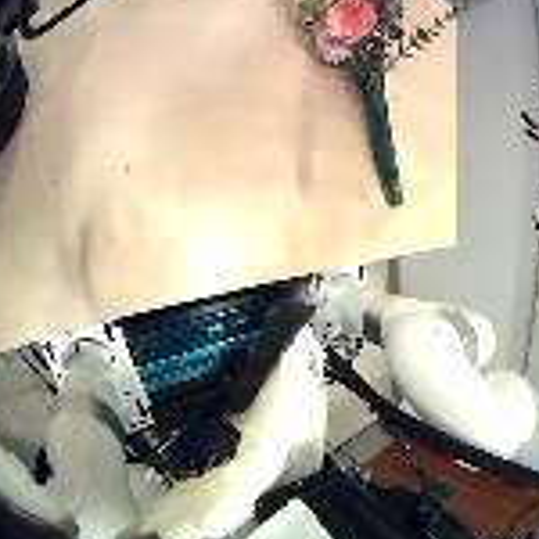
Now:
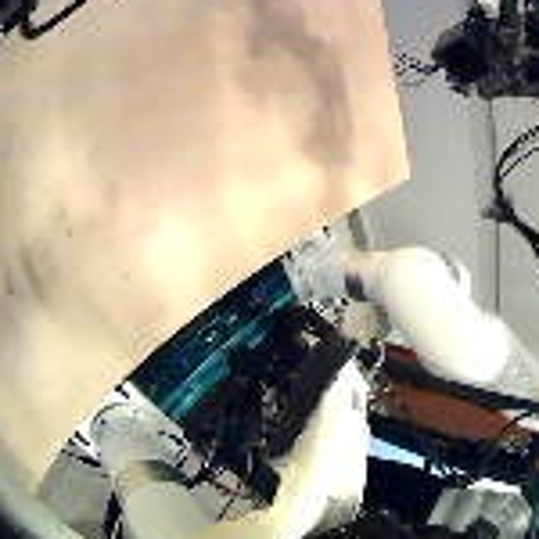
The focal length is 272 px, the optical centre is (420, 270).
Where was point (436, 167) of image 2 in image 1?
[482, 245]
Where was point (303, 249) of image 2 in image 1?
[333, 280]
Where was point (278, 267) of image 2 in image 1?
[302, 288]
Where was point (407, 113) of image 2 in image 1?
[464, 189]
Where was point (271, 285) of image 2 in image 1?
[289, 303]
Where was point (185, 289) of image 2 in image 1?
[204, 267]
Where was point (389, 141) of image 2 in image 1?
[440, 204]
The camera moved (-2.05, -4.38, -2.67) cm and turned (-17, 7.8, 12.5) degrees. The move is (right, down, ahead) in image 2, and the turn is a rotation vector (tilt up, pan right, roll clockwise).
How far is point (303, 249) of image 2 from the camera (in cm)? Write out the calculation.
Match in image 1: (333, 280)
Lens distortion: too large to triangulate
Depth by eye ~ 50.2 cm
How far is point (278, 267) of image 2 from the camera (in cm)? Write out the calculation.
Match in image 1: (302, 288)
Lens distortion: too large to triangulate
Depth by eye ~ 46.5 cm
